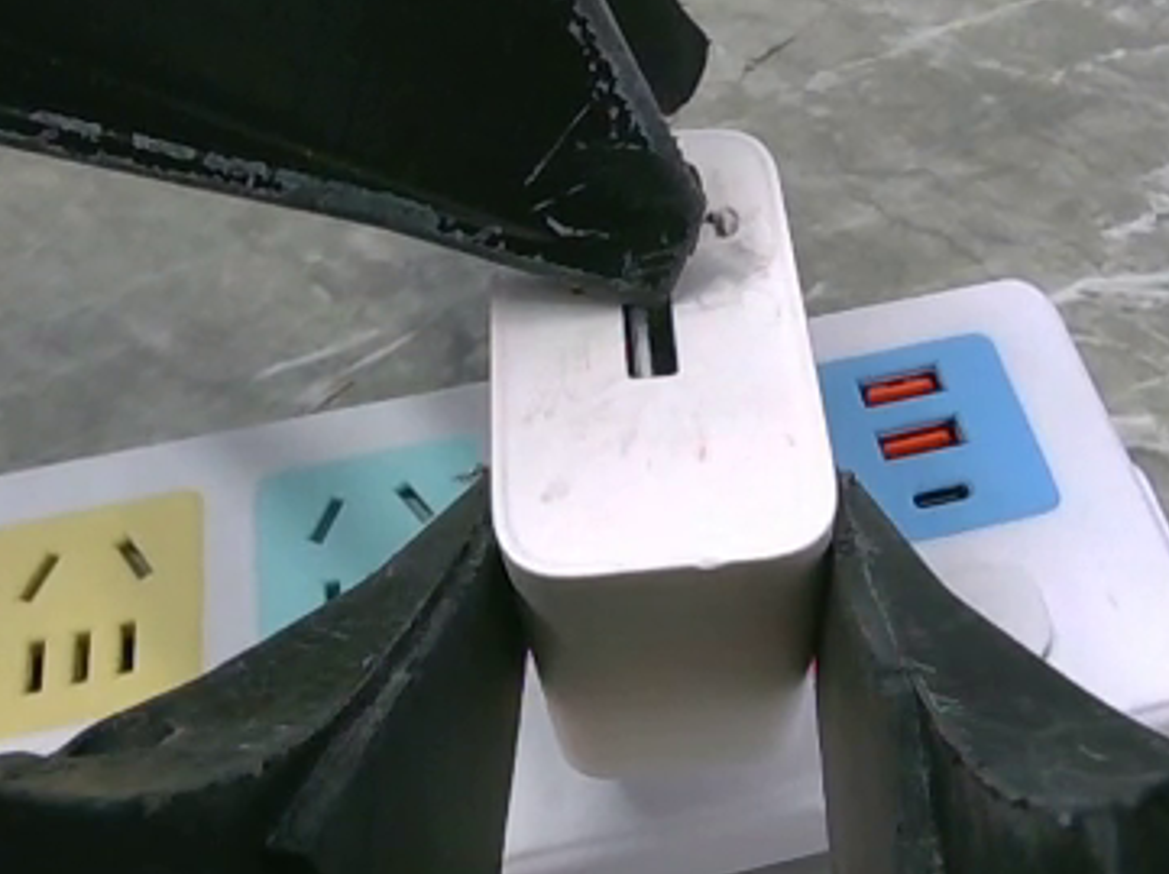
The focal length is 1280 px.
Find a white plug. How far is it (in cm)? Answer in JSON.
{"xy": [658, 435], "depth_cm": 12.0}
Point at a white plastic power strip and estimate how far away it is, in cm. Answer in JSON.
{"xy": [584, 843], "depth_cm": 17.1}
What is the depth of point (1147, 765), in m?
0.07
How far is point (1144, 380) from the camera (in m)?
0.24
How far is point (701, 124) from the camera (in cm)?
28.2
